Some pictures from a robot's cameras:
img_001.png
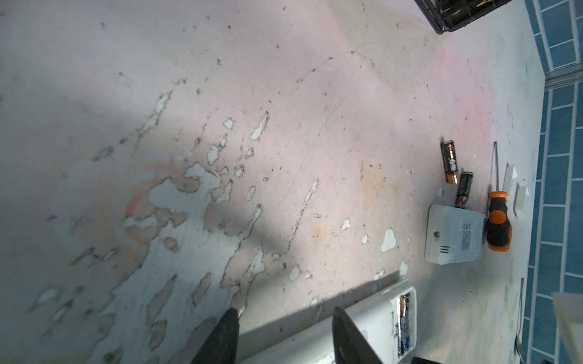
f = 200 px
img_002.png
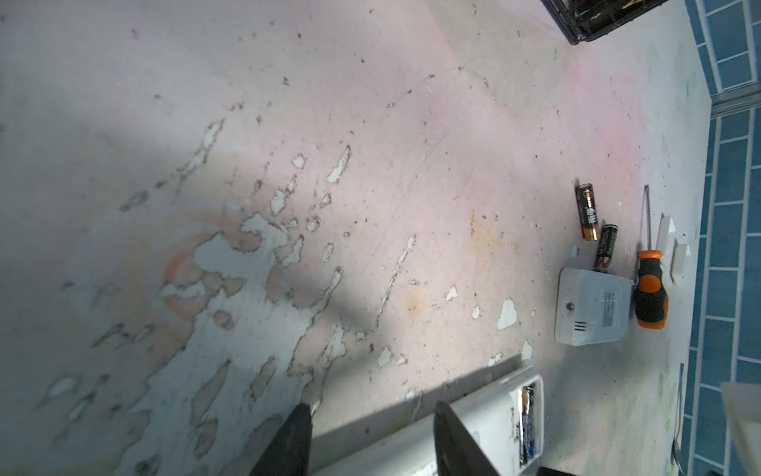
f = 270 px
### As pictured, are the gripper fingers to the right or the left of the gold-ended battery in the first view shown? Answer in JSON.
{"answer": "left"}

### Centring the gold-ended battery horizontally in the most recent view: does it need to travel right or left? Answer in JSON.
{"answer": "left"}

